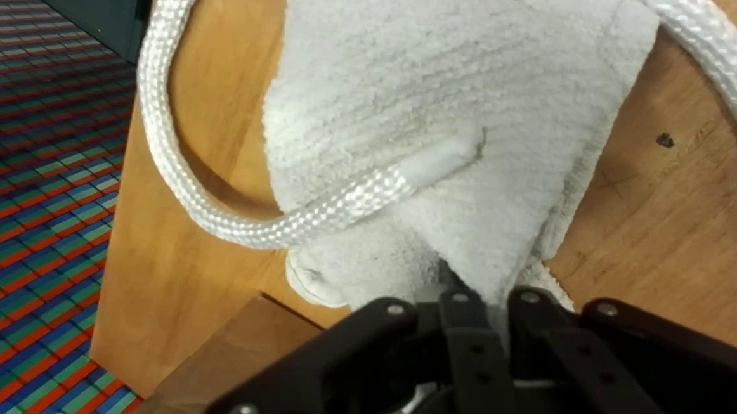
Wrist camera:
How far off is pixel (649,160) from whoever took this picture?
roughly 17.0 cm
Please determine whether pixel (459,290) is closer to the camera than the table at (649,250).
yes
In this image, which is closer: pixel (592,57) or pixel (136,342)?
pixel (592,57)
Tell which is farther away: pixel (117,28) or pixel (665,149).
pixel (117,28)
